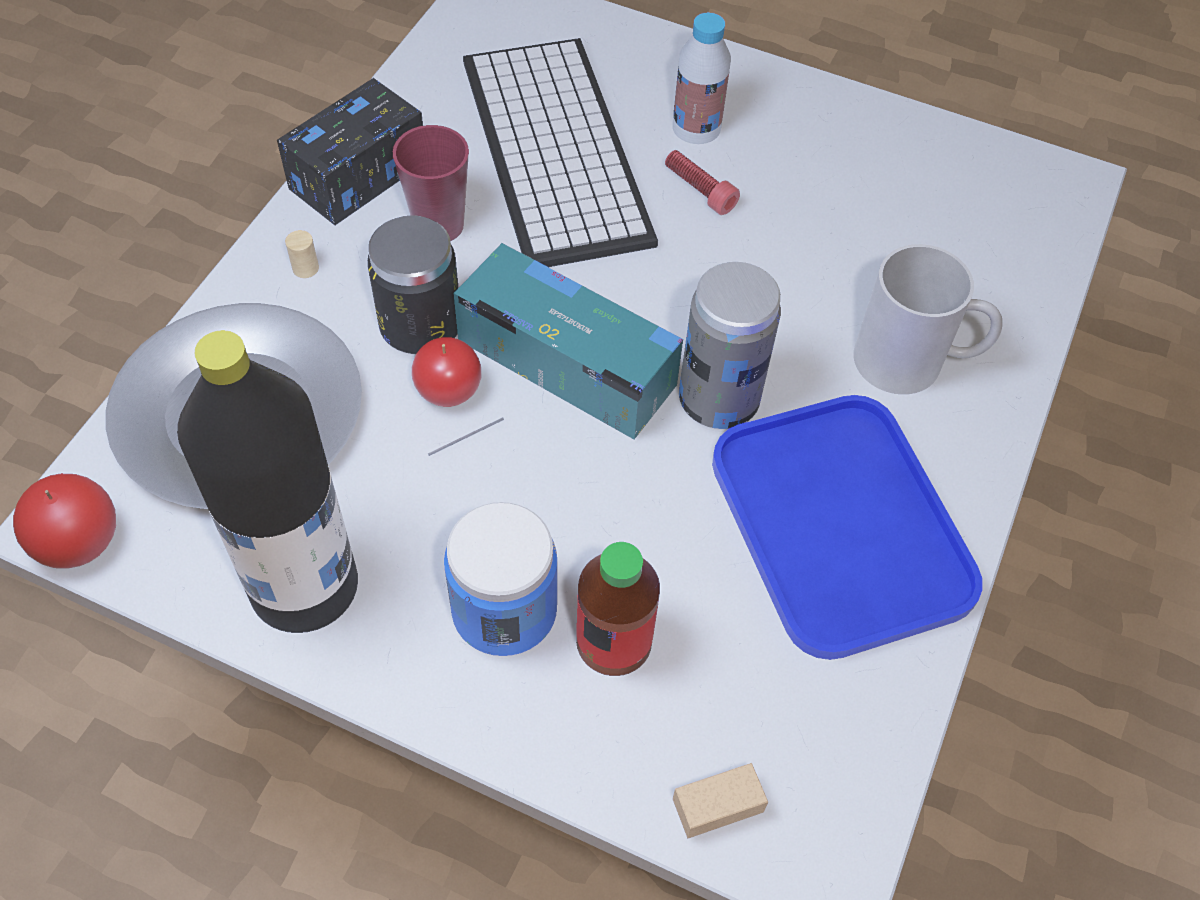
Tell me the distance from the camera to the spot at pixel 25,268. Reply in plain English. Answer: Depth: 2.09 metres.
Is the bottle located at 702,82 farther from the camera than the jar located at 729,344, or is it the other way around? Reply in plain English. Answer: It would be the bottle.
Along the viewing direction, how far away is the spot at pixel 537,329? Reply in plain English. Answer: It's 1.10 metres away.
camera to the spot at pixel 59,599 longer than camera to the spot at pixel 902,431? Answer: Yes
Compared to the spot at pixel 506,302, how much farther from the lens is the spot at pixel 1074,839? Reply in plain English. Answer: 0.52 metres behind.
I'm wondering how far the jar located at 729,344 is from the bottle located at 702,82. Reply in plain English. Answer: Estimated: 0.36 metres.
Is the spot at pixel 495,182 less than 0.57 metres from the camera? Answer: No
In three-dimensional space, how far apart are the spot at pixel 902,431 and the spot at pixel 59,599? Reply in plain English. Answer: I get 1.22 metres.
